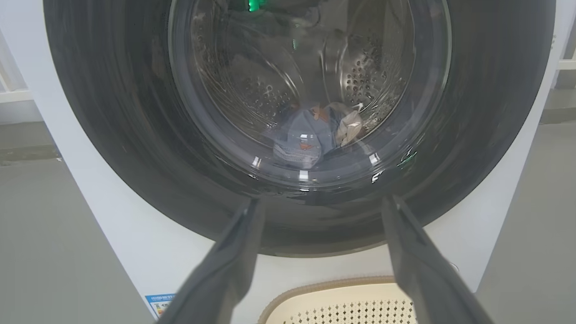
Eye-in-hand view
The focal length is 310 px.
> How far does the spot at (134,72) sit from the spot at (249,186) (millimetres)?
170 millimetres
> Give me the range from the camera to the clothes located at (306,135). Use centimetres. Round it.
42 centimetres
